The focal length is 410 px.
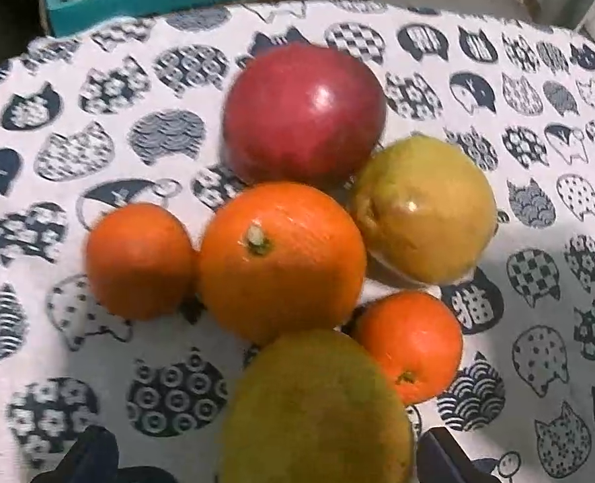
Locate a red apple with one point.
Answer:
(305,115)

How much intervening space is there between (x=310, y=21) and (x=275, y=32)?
2.6 centimetres

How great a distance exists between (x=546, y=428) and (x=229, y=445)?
0.535ft

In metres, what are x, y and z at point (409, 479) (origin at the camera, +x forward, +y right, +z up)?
(0.102, 0.034, -0.067)

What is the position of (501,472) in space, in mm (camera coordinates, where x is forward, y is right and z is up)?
(153, 98, -101)

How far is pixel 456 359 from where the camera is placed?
0.147 metres

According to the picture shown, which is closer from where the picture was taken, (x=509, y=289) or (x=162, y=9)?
(x=509, y=289)

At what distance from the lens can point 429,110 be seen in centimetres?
24.9

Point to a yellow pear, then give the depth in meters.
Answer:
(423,209), 0.149 meters

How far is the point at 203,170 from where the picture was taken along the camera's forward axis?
204 mm

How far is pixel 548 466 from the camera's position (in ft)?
0.504

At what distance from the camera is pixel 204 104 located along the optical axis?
0.220 metres

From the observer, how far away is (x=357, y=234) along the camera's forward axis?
149 millimetres

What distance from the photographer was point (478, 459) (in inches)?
6.15

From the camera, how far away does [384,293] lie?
190 millimetres

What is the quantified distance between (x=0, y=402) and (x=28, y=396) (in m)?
0.014

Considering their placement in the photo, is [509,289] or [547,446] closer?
[547,446]

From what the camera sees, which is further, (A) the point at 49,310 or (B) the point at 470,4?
(B) the point at 470,4

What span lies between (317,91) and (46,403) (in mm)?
165
